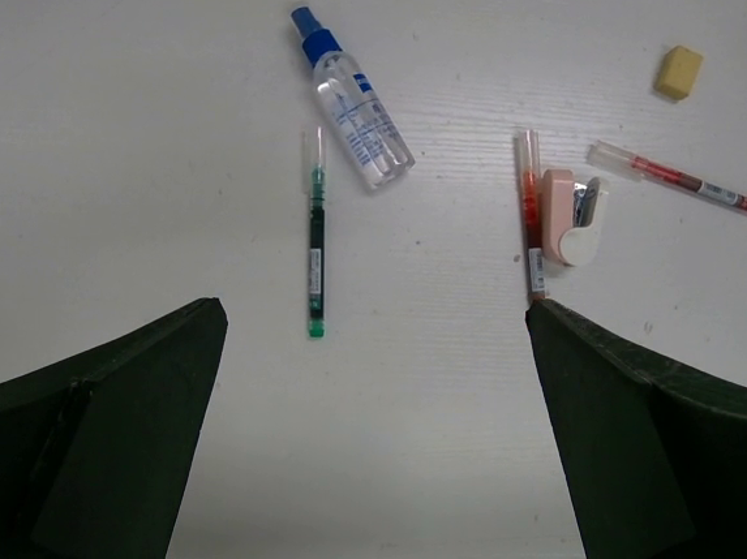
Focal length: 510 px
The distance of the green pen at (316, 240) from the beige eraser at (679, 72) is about twenty-nine centimetres.
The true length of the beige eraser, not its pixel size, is four centimetres.
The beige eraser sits thirty-six centimetres from the camera.
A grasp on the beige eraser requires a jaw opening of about three centimetres.
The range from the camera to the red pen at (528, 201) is thirty-five centimetres.
